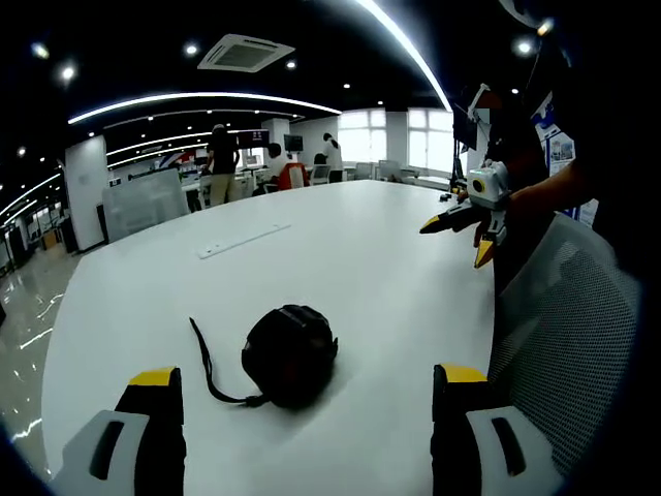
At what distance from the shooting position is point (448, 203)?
41.97 inches

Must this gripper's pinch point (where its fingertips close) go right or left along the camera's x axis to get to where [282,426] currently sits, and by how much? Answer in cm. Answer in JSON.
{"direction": "left", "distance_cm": 3.8}

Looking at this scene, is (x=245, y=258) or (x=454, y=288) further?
(x=245, y=258)

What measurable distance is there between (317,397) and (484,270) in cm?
44.6

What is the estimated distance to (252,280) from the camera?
38.7 centimetres

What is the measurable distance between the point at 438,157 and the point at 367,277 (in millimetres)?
5728

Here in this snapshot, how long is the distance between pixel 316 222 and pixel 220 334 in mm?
489

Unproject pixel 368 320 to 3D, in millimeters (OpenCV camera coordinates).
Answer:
(66, 82, 289)

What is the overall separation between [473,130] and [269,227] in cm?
237.8

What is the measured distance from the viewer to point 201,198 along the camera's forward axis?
3133 mm

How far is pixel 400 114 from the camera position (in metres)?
4.72

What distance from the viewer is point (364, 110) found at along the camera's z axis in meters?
5.32

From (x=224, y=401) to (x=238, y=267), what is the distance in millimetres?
302

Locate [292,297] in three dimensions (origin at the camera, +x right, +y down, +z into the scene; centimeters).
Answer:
(-4.3, 5.6, 34.3)

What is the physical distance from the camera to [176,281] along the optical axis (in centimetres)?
38.3

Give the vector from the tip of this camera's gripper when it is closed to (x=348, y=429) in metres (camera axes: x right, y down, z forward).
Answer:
(0.023, 0.094, 0.040)

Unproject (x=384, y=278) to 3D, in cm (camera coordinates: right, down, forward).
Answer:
(11.8, 3.1, 38.5)

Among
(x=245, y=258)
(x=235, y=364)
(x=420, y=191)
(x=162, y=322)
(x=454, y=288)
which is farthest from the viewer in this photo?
(x=420, y=191)

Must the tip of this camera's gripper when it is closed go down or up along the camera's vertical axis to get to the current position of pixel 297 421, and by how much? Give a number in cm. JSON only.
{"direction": "down", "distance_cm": 9.0}

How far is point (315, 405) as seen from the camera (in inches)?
7.10

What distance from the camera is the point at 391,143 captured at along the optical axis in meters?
5.22

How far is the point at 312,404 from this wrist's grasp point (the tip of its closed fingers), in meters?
0.10

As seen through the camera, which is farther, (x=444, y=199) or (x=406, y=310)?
(x=444, y=199)

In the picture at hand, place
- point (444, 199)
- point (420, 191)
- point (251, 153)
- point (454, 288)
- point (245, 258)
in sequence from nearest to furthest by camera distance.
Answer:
point (454, 288) → point (245, 258) → point (444, 199) → point (420, 191) → point (251, 153)

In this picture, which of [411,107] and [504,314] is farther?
[411,107]

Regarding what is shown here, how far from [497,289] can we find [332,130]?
7.01 meters

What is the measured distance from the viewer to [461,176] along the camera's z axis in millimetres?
1849
